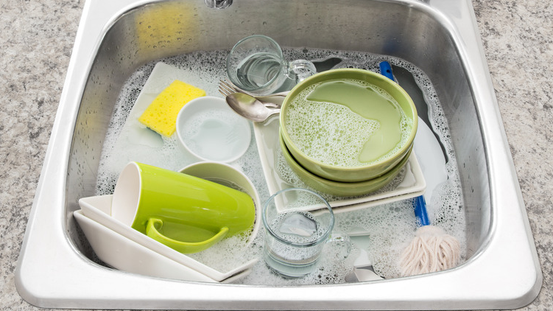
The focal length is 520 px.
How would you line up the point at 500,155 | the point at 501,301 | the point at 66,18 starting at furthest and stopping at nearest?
the point at 66,18 → the point at 500,155 → the point at 501,301

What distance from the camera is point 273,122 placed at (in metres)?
0.84

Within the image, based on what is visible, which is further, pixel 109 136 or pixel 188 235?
pixel 109 136

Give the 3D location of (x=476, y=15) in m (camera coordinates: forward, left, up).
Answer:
(0.94, -0.36, 0.26)

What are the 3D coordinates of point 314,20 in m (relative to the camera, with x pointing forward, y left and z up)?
(0.98, -0.07, 0.26)

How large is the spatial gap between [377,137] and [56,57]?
0.55 m

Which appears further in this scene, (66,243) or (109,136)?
(109,136)

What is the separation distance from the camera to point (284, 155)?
75 centimetres

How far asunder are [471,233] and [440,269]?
0.11 m

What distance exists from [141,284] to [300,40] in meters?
0.57

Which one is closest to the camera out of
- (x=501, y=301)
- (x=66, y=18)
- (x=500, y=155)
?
(x=501, y=301)

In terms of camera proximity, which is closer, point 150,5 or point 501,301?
point 501,301

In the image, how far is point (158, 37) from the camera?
982 mm

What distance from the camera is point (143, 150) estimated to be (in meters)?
0.87

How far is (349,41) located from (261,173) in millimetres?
341

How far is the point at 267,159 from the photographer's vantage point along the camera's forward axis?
805 millimetres

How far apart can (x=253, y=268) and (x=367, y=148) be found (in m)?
0.24

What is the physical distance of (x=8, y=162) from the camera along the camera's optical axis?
76 centimetres

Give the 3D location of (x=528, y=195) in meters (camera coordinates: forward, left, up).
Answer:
(0.74, -0.36, -0.06)

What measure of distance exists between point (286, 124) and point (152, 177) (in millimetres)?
206

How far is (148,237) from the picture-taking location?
2.16 feet

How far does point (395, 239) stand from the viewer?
0.80 metres

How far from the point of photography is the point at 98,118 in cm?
88
